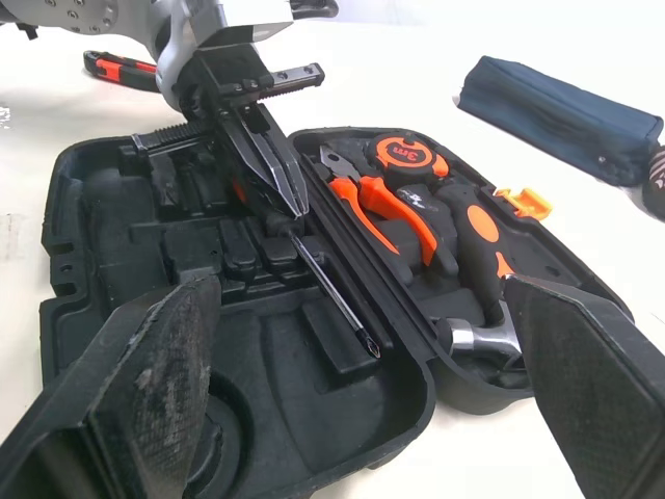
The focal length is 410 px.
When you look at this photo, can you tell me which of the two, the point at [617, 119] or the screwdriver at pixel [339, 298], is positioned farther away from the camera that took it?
the point at [617, 119]
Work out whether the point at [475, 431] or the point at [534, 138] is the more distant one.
the point at [534, 138]
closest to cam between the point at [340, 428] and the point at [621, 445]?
the point at [621, 445]
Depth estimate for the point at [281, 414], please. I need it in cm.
16.4cm
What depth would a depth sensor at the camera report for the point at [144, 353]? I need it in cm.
6.1cm
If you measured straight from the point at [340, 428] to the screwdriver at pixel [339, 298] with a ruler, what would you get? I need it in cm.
6.5cm
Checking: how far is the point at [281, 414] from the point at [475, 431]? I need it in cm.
9.6cm
